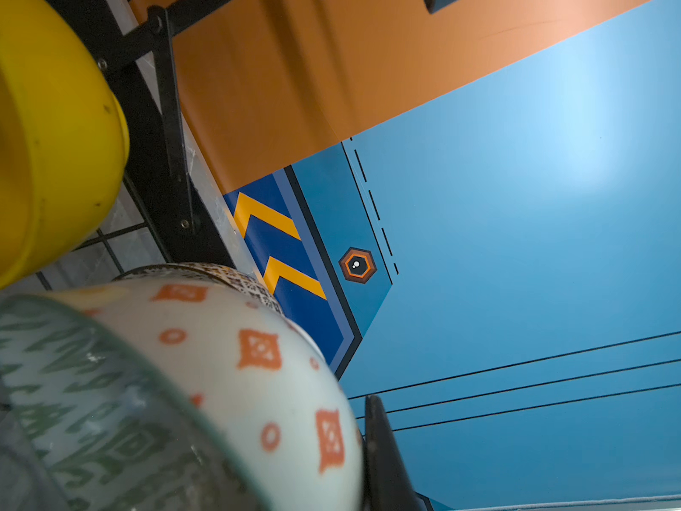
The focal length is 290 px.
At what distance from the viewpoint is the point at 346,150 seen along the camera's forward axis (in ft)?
1.027

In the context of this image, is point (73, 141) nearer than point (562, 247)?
Yes

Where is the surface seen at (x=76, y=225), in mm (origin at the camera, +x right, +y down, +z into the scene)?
(-94, -10, 106)

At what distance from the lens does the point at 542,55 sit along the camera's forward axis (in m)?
0.249

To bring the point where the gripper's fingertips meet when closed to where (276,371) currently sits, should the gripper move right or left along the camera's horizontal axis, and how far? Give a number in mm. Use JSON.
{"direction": "left", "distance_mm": 17}

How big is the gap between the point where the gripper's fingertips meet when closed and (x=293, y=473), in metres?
0.044

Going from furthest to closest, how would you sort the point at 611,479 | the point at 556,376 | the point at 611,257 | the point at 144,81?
1. the point at 611,479
2. the point at 556,376
3. the point at 611,257
4. the point at 144,81

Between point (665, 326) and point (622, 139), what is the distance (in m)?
0.213

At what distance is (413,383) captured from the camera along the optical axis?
1.334 ft

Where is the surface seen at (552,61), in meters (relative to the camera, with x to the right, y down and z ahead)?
(0.195, -0.167, 0.249)

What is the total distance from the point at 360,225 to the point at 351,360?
189mm

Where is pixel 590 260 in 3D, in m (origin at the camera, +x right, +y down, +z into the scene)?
(0.275, 0.005, 0.302)

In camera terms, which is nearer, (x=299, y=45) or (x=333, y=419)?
(x=333, y=419)

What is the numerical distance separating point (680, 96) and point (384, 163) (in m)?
0.270

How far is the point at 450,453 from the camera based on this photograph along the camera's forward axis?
44.0 centimetres

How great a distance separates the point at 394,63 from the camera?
0.275 meters

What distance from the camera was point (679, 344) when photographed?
31.4cm

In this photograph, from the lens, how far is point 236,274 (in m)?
0.158

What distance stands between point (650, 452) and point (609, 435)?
0.187 feet

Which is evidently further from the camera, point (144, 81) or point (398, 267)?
point (398, 267)

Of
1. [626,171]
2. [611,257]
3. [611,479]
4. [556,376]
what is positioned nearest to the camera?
[626,171]

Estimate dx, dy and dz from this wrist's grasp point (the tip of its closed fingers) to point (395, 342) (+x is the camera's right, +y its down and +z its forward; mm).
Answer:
(71, 62, 293)

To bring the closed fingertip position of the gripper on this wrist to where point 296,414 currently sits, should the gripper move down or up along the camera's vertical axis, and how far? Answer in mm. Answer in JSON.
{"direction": "up", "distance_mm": 18}

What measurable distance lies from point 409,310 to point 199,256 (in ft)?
0.840

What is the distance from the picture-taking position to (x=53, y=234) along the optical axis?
0.325 ft

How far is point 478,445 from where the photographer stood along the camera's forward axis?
0.423m

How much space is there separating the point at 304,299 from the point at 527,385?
0.316 meters
